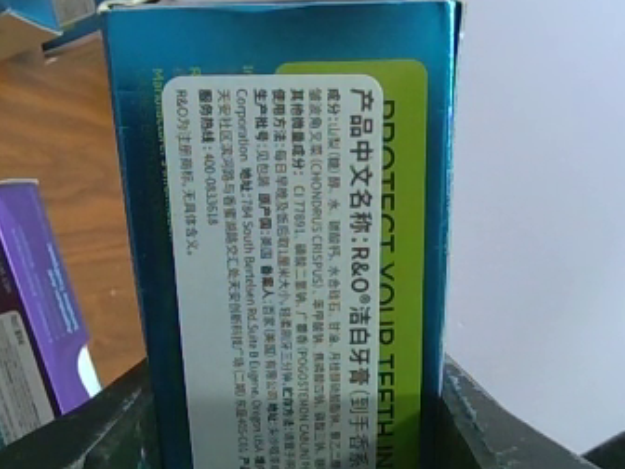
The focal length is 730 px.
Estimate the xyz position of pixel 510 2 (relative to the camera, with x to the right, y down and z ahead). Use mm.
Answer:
(229, -267, 826)

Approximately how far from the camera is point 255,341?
0.115m

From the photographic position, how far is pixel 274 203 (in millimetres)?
108

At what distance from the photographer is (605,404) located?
791 mm

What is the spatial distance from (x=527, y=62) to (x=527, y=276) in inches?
9.63

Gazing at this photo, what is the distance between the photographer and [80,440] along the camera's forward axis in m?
0.094

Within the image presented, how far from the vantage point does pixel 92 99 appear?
0.533m

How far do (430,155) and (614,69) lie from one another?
77.6cm

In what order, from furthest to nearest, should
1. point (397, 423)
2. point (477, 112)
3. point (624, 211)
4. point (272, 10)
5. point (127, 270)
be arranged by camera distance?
point (477, 112), point (624, 211), point (127, 270), point (397, 423), point (272, 10)

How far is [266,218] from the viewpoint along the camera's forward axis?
10.9 cm

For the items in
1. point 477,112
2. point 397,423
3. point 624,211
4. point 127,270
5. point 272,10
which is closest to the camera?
point 272,10

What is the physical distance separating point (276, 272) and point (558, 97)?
770 mm

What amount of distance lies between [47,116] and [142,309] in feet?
1.291

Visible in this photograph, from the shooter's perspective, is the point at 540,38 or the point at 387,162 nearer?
the point at 387,162

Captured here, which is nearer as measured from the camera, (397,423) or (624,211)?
(397,423)

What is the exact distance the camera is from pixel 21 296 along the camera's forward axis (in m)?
0.326

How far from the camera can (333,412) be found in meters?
0.119

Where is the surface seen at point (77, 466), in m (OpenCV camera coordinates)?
(-0.027, 0.027, 0.085)

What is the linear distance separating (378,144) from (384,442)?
50 mm

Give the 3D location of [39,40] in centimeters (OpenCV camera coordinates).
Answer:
(-13.5, -9.6, 36.5)

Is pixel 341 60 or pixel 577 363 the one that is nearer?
pixel 341 60

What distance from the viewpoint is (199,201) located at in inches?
4.27
